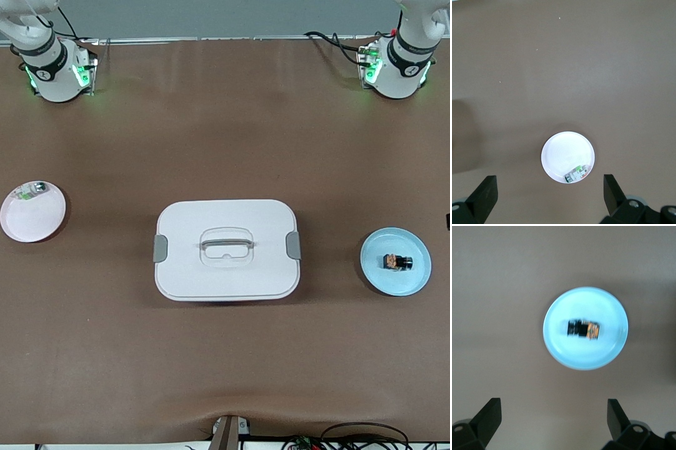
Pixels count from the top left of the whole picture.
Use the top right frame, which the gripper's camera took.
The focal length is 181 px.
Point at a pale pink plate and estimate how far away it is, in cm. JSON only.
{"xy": [561, 156], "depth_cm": 63.2}
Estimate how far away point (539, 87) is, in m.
0.62
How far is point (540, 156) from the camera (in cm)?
63.9
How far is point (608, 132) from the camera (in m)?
0.63
